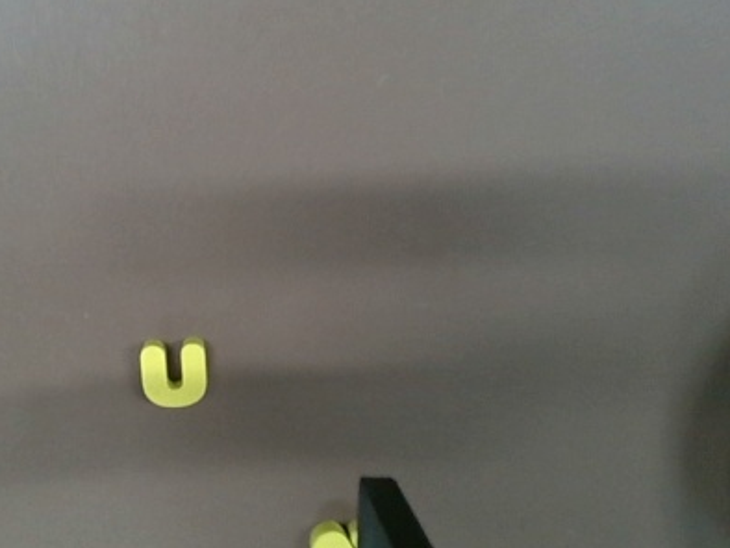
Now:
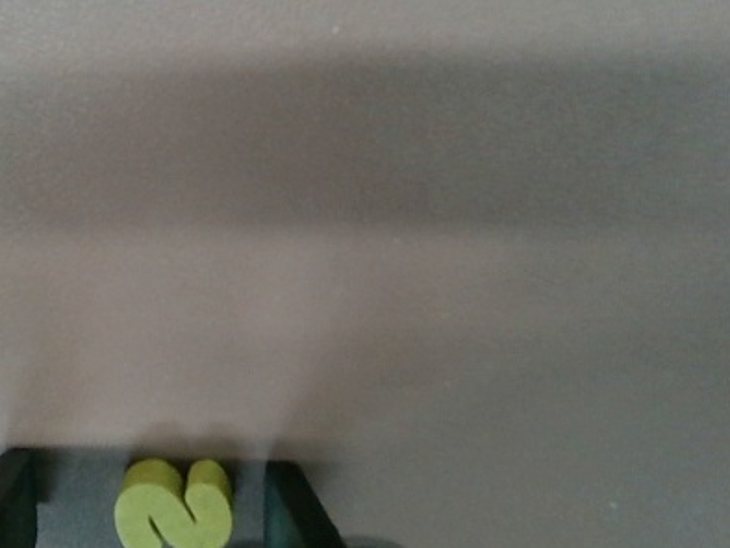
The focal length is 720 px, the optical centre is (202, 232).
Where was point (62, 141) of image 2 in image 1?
[292, 358]
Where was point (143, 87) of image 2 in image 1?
[334, 332]
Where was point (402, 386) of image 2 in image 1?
[463, 474]
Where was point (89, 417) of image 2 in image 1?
[296, 500]
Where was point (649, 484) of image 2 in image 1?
[593, 522]
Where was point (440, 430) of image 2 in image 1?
[483, 498]
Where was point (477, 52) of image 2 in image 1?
[491, 312]
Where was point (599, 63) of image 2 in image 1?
[547, 316]
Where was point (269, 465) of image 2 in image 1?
on the gripper
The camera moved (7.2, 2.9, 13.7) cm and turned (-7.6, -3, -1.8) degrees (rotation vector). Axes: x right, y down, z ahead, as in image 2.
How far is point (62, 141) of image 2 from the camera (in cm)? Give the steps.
Match in image 1: (292, 358)
Lens distortion: small
With the camera's turn undone = (292, 358) rotated by (7.6, 3, 1.8) degrees = (327, 265)
Parallax in x = 327 - 62 = 265 px
Pixels from centre = 327 - 202 = 125 px
Depth = (focal length · move right - pixels from centre · move ahead) / parallax = (720 · 7.2 - 125 · 13.7) / 265 = (5184 - 1712.5) / 265 = 3471.5 / 265 = 13.1 cm
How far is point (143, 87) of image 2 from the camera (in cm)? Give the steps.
Match in image 1: (334, 332)
Lens distortion: small
With the camera's turn undone = (334, 332) rotated by (7.6, 3, 1.8) degrees = (370, 241)
Parallax in x = 370 - 143 = 227 px
Pixels from centre = 370 - 202 = 168 px
Depth = (focal length · move right - pixels from centre · move ahead) / parallax = (720 · 7.2 - 168 · 13.7) / 227 = (5184 - 2301.6) / 227 = 2882.4 / 227 = 12.7 cm
